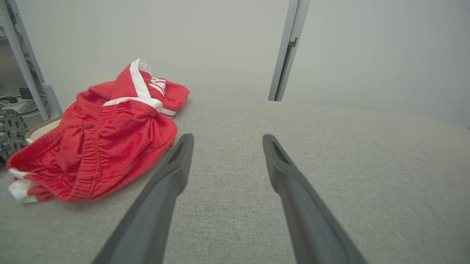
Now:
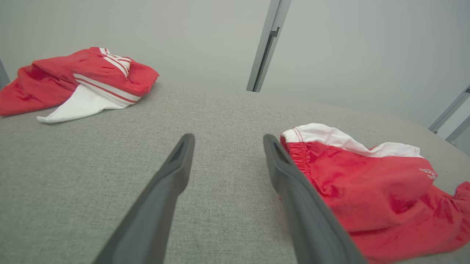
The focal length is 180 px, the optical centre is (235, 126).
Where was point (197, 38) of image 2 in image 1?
[220, 55]
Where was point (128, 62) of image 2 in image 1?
[164, 83]
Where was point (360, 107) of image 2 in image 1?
[389, 110]
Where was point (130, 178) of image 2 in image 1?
hidden
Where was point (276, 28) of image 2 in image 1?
[294, 39]
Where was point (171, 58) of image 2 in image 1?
[196, 75]
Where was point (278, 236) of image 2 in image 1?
hidden
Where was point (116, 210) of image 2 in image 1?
hidden
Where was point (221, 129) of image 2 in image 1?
[249, 137]
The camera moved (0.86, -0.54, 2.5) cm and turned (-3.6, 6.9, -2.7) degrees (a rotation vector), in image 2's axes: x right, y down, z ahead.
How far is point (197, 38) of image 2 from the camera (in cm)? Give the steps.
Same point in image 1: (220, 55)
Lens distortion: small
With the camera's turn undone = (220, 55) rotated by (3.6, -6.9, 2.7) degrees = (201, 39)
Parallax in x = 201 - 197 = 4 px, too small to triangulate
Depth by eye ≈ 63.1 cm
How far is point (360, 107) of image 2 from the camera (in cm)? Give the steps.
Same point in image 1: (389, 110)
Lens distortion: too large to triangulate
Depth by eye ≈ 85.2 cm
